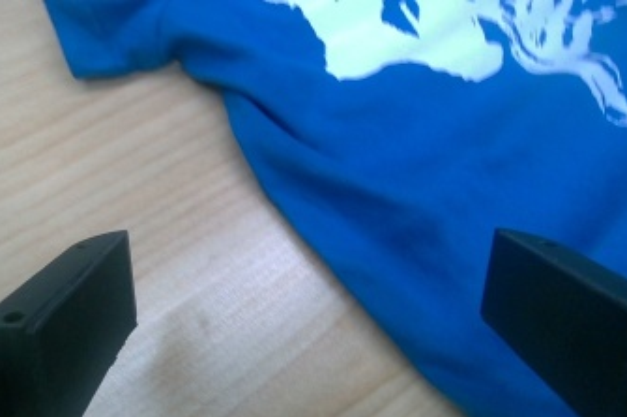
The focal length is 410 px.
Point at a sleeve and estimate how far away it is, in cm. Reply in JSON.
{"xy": [107, 28], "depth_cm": 16.3}
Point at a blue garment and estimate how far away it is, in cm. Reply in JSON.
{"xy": [438, 126], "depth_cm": 15.5}
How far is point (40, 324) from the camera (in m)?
0.059
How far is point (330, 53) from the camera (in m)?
0.170
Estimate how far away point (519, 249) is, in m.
0.083
